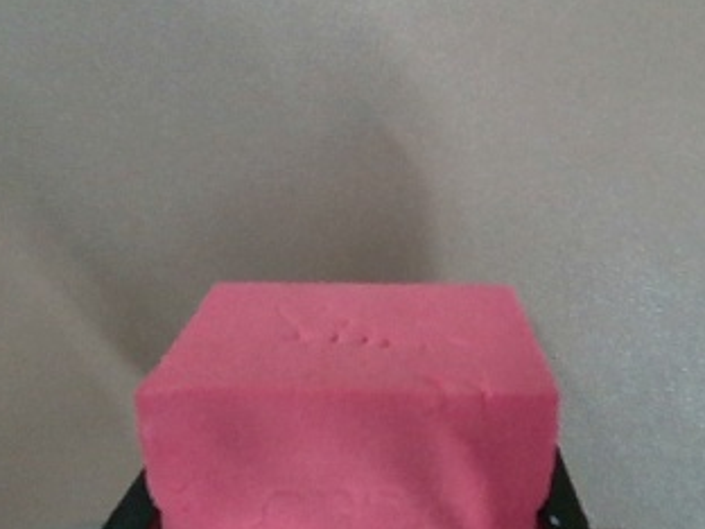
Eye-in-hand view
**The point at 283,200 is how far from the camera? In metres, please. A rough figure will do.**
roughly 0.22 m

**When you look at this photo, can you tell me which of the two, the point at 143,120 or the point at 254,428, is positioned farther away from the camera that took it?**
the point at 143,120

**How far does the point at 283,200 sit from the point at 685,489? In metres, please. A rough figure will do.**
roughly 0.13 m

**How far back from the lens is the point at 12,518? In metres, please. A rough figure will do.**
roughly 0.24 m

